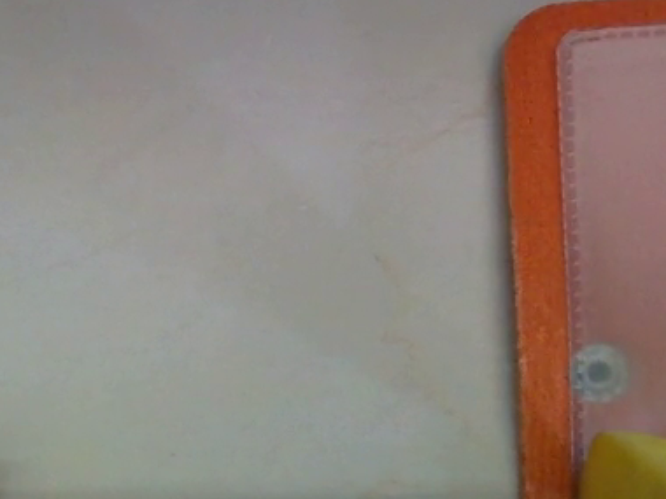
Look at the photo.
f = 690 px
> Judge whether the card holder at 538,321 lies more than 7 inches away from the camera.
no
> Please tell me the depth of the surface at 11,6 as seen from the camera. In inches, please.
3.9
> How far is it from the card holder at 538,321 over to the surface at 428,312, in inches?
0.6
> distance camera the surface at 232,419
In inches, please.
3.9
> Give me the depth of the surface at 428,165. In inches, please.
4.0
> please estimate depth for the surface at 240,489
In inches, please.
3.9
